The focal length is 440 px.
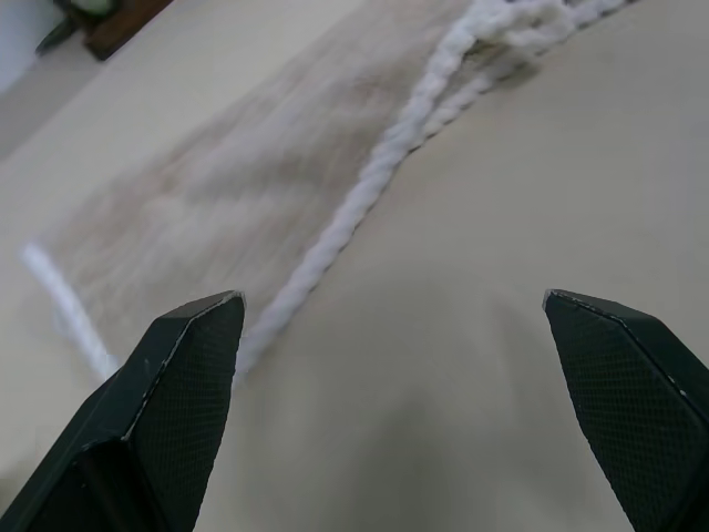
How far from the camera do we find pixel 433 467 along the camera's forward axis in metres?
0.11

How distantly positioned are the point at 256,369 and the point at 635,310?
0.398ft

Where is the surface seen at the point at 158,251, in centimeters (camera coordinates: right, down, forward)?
(-9.6, -0.8, 21.6)

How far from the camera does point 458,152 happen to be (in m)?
0.17

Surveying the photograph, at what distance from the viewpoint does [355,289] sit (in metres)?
0.16

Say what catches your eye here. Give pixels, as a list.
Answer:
- cord (366, 194)

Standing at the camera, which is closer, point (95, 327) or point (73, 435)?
point (73, 435)

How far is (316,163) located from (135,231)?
0.11 m

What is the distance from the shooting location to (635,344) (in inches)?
2.72

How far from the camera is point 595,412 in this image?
0.268 ft

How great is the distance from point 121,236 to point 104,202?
4.5cm

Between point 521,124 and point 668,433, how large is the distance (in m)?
0.13

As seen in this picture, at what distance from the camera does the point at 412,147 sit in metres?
0.17

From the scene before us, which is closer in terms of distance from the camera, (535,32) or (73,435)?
(73,435)

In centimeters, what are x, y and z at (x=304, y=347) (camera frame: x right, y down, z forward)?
(-1.8, 2.8, 15.6)

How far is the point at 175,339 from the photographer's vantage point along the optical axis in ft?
0.23

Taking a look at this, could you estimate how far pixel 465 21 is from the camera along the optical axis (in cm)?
17.7

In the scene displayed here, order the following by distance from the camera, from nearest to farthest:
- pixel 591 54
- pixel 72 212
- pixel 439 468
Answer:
1. pixel 439 468
2. pixel 591 54
3. pixel 72 212
